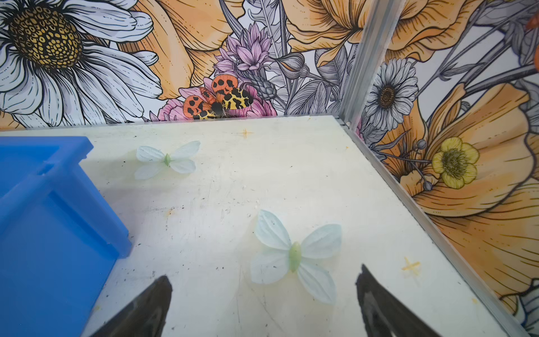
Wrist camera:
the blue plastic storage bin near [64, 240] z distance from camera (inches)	5.5
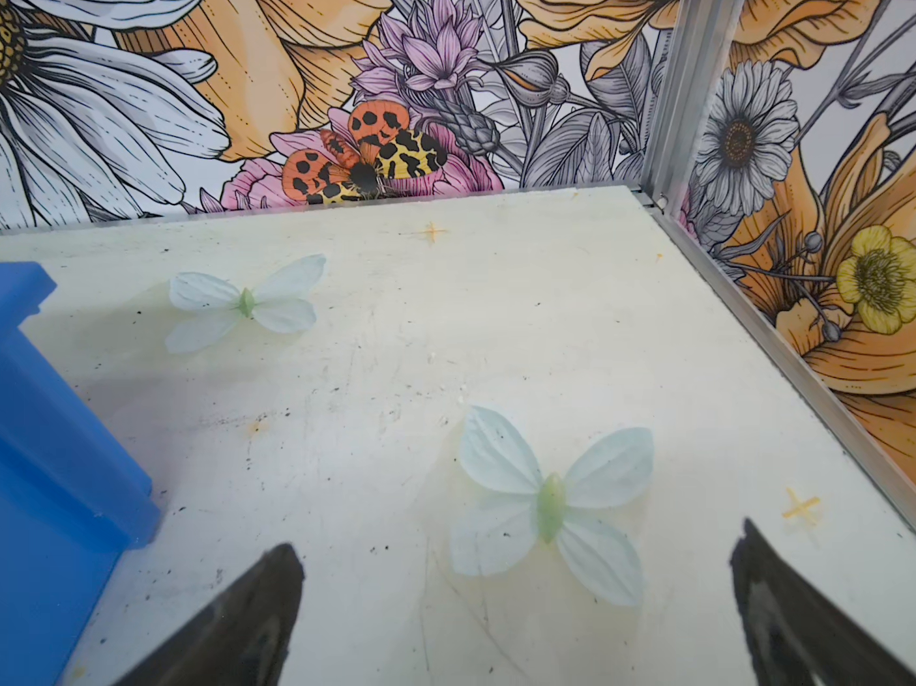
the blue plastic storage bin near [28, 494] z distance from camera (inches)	5.7
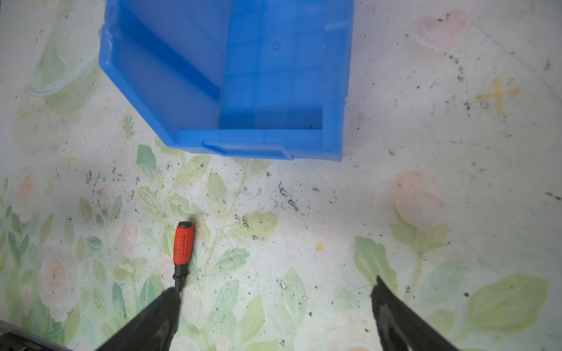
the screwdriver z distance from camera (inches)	8.4
